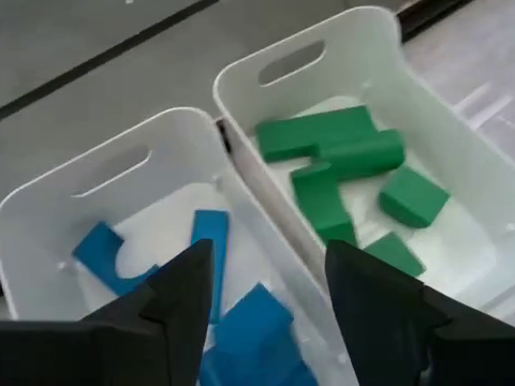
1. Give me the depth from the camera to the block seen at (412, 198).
Around 23.6 cm.
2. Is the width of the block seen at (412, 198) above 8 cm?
No.
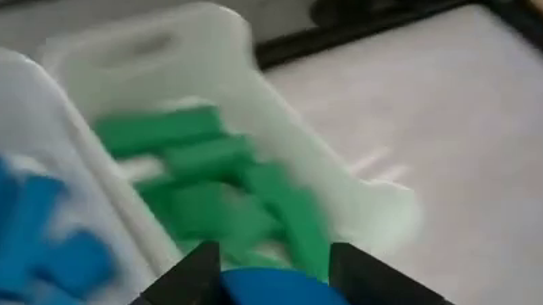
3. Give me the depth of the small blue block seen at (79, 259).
Around 23.4 cm.
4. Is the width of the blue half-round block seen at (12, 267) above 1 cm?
Yes.
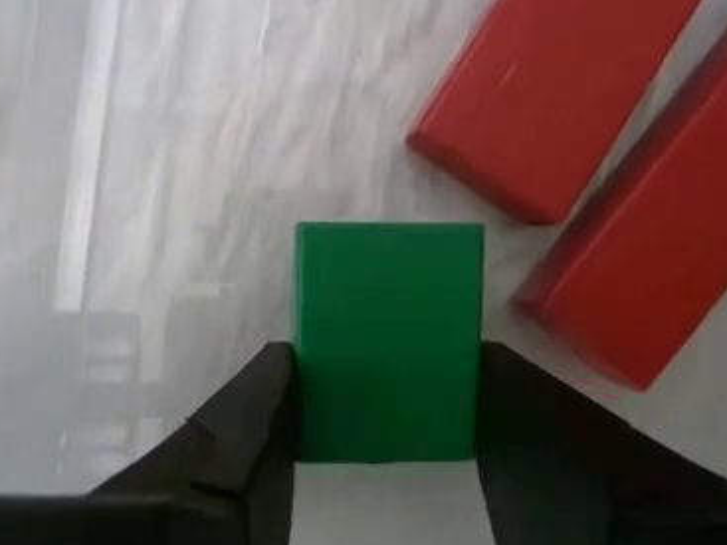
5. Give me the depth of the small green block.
Around 9.8 cm.
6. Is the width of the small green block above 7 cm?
No.
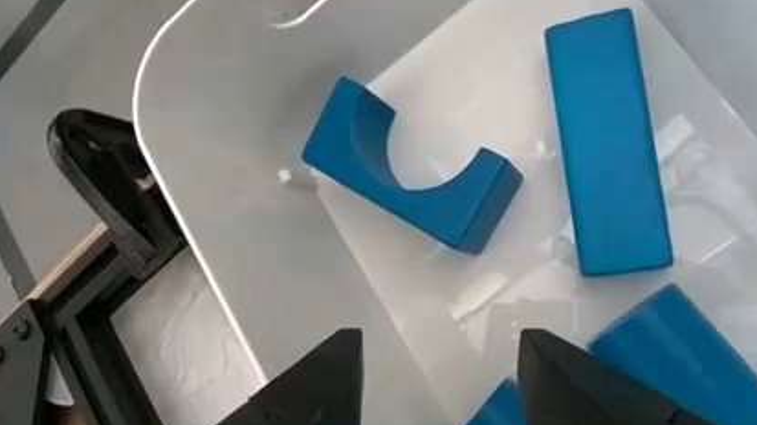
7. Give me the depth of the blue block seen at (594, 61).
Around 17.4 cm.
